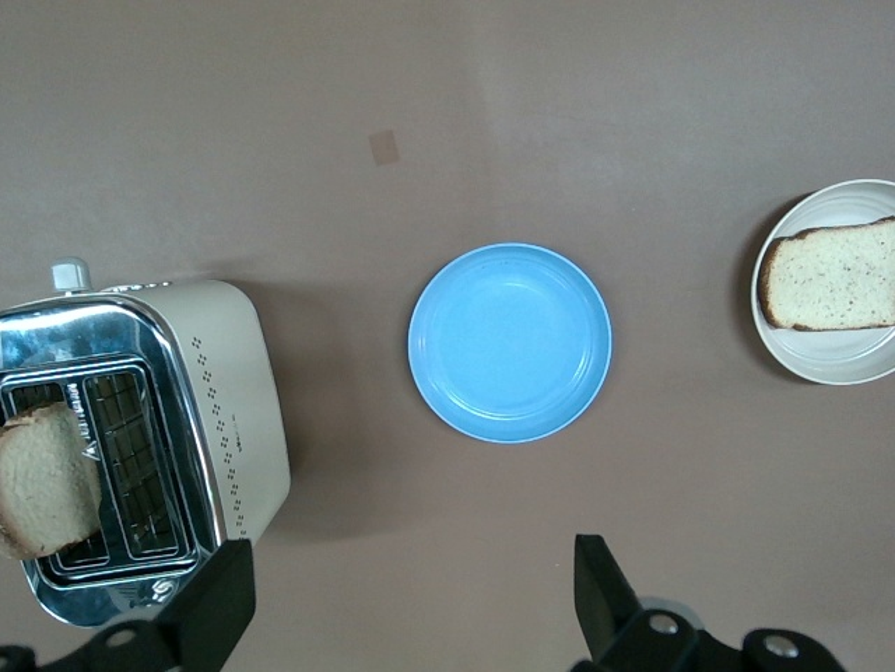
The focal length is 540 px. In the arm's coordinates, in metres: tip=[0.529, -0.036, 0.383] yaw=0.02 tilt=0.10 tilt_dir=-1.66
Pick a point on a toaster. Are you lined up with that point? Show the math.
Toaster: at (160, 364)
Going straight down, the gripper lands at: (446, 331)
Offset right in the image ≈ -0.193 m
Offset up in the image ≈ 0.010 m (measured in the arm's xy plane; from this camera angle, the point appears below the landing spot)
Image right, in the arm's axes = (cos(yaw), sin(yaw)) = (cos(0.02), sin(0.02)) = (1.000, 0.020)
Image up, in the arm's axes = (-sin(yaw), cos(yaw)) = (-0.020, 1.000)
Move = offset right · image right + offset up · image up = -0.193 · (1.000, 0.020) + 0.010 · (-0.020, 1.000) = (-0.193, 0.006) m
Target = tip + move = (0.529, -0.036) + (-0.193, 0.006) = (0.336, -0.030) m
Distance to move = √((-0.193)² + 0.006²) = 0.193 m
Lined up (within 0.02 m)? 0.193 ≥ 0.02, so no
